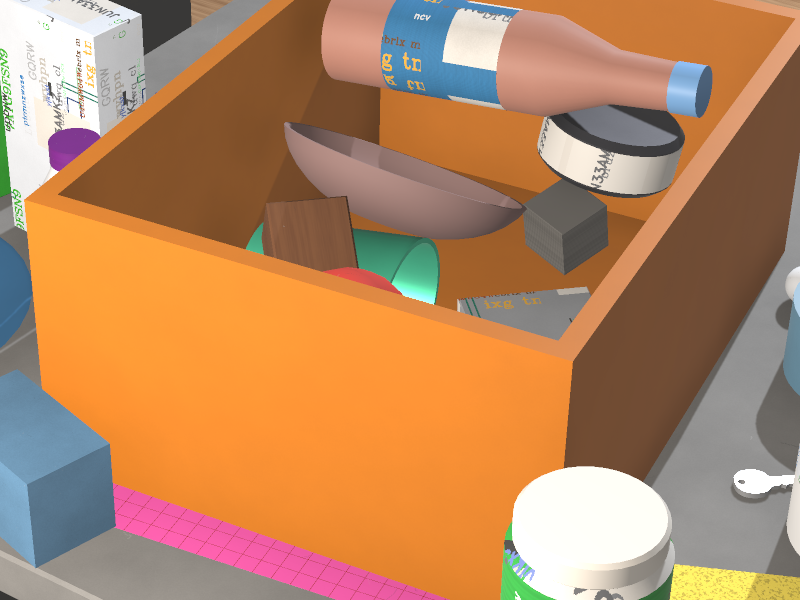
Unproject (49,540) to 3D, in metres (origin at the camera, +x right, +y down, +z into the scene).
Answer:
(-0.181, 0.125, 1.062)

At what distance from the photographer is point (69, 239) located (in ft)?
3.42

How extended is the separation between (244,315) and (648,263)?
0.20m

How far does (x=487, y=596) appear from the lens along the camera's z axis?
1.04 m

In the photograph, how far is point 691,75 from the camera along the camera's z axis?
3.796ft

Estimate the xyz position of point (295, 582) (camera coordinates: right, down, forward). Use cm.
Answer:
(-5.4, 14.6, 106.0)

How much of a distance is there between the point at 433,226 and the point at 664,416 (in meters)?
0.17

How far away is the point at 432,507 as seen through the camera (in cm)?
102.3

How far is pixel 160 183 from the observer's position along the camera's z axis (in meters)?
1.14

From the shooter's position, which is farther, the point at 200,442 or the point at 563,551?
the point at 200,442

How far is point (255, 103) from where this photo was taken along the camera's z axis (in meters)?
1.23

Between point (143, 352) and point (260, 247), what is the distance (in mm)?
151

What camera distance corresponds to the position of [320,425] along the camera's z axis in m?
1.03

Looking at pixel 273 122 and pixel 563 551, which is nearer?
pixel 563 551

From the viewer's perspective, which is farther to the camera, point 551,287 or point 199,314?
point 551,287

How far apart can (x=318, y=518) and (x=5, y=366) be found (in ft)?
0.82

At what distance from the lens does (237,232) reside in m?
1.25
